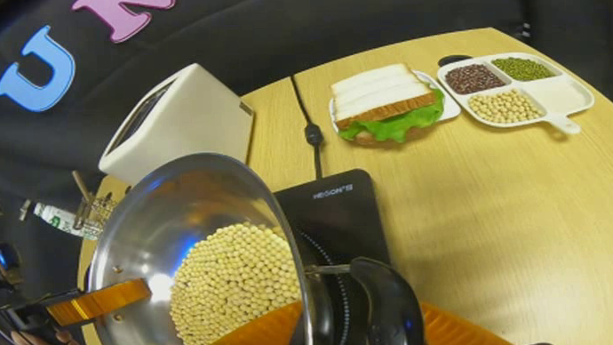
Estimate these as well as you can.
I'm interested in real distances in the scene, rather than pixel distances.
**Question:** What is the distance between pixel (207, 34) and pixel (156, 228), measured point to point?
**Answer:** 21.9 inches.

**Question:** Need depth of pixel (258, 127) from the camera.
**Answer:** 15.8 inches.

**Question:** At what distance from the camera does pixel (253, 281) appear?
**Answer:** 7.5 inches.

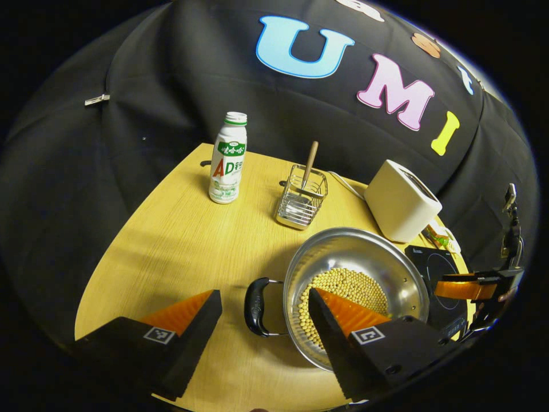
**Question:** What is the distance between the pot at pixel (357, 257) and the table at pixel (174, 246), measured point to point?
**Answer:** 12.5 inches.

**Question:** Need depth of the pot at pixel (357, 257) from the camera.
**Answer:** 12.0 inches.

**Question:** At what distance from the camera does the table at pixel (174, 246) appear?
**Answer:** 10.1 inches.

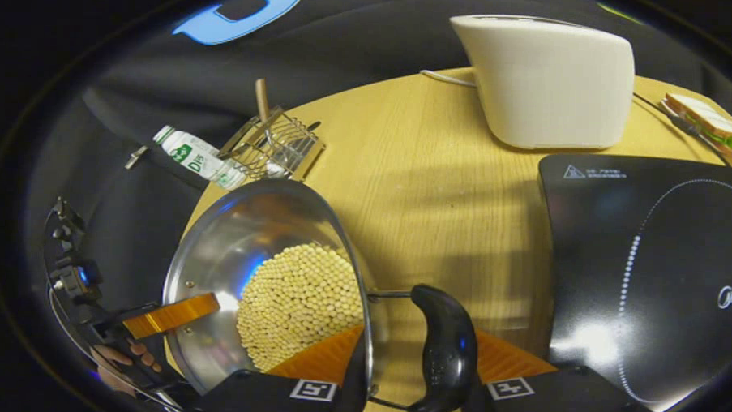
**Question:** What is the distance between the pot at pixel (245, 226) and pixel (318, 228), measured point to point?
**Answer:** 3.6 inches.

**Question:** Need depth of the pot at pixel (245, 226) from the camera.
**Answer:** 9.3 inches.

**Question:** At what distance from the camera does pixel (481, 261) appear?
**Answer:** 6.7 inches.

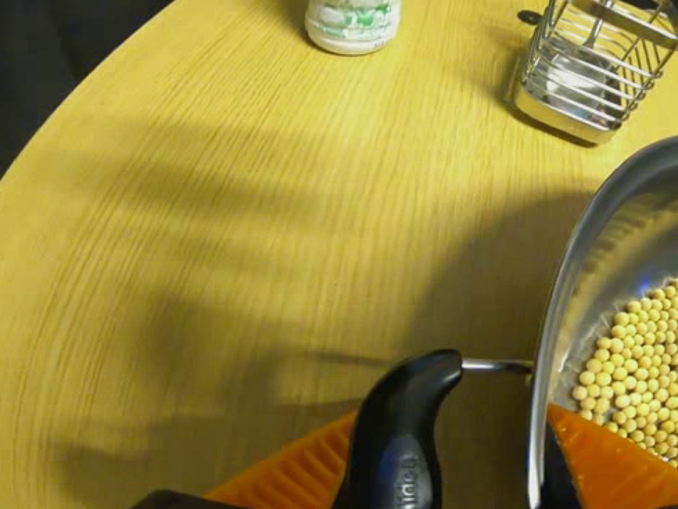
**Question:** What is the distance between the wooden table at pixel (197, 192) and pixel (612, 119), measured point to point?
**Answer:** 9.4 inches.

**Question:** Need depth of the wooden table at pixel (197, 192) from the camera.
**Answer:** 8.2 inches.

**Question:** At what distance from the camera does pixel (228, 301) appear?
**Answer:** 7.3 inches.

